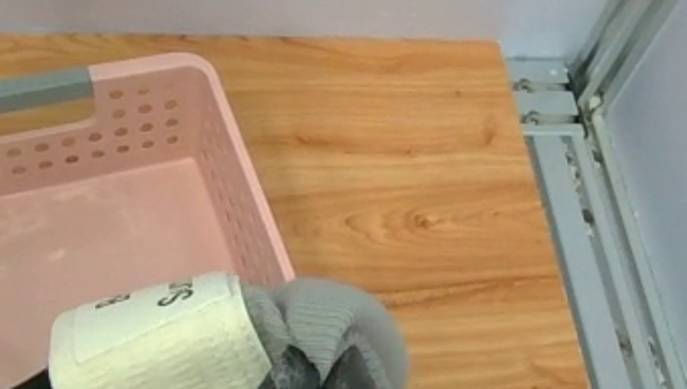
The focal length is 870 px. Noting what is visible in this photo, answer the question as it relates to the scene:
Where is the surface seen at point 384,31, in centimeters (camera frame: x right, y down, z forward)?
(2.9, -11.4, 62.2)

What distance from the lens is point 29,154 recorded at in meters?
0.488

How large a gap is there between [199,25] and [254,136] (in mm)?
92

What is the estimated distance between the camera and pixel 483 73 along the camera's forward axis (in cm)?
62.4

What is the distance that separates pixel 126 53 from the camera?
0.582 m

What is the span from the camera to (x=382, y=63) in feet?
2.012

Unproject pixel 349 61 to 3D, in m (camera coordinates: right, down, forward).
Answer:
(0.005, -0.091, 0.610)

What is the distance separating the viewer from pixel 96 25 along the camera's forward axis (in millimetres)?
581

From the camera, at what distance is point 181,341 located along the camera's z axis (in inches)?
5.54

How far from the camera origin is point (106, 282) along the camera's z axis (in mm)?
491

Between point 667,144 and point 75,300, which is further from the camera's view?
point 667,144

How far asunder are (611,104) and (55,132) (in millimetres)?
396

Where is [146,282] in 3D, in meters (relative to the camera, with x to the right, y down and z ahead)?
(-0.111, 0.051, 0.494)

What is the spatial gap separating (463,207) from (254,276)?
156mm

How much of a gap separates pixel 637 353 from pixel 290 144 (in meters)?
0.258

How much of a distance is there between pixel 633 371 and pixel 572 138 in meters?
0.179

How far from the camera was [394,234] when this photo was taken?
539 millimetres

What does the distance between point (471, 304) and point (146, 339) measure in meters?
0.398

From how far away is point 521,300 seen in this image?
528 millimetres
